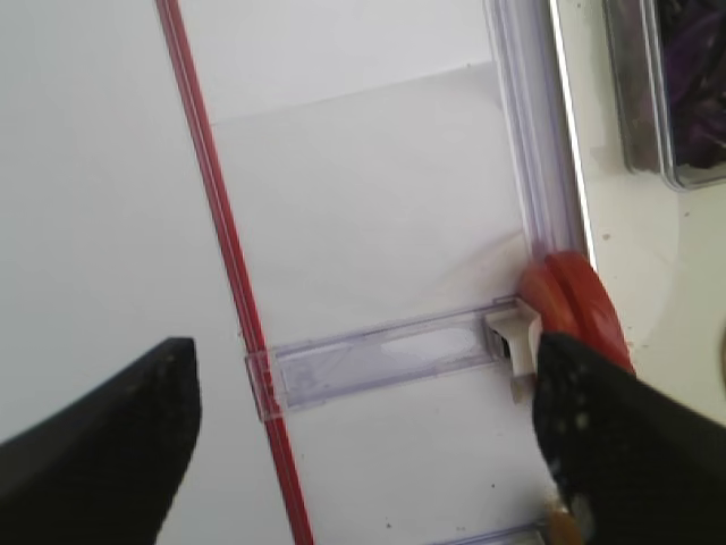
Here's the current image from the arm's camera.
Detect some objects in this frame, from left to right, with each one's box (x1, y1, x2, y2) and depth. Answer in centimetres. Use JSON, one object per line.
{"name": "red strip", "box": [157, 0, 313, 545], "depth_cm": 28.0}
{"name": "clear plastic container", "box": [189, 0, 584, 545], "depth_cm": 29.6}
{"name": "clear plastic strip", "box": [246, 302, 515, 420], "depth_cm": 31.4}
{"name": "white plastic clip", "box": [486, 299, 542, 378], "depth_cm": 27.8}
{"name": "clear plastic strip", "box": [486, 0, 588, 259], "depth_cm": 28.6}
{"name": "red plastic object", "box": [518, 252, 635, 375], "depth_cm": 25.1}
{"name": "clear plastic container", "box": [603, 0, 726, 190], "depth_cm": 26.0}

